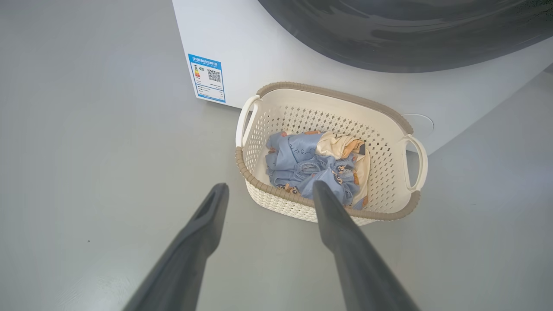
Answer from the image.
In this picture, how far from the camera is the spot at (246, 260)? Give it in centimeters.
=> 36 cm
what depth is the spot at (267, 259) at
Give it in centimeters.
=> 36 cm
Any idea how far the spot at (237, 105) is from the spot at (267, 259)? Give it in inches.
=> 13 in
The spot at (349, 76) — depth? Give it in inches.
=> 14 in
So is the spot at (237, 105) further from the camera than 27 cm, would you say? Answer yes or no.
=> yes
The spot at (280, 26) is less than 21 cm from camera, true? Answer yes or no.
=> no
